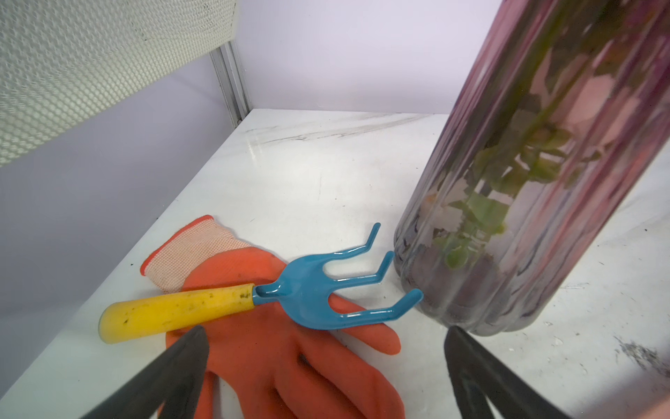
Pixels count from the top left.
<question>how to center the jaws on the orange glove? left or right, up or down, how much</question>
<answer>Left 2.1cm / down 5.6cm.</answer>
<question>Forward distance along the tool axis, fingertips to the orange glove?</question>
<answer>About 1.9cm.</answer>
